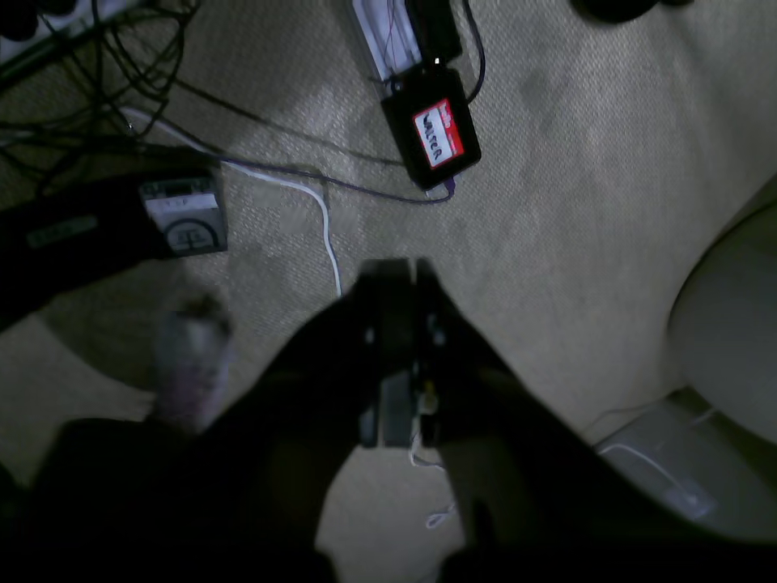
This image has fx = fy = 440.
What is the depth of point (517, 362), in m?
1.06
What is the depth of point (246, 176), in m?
0.62
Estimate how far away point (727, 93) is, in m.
0.81
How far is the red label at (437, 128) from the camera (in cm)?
57.4
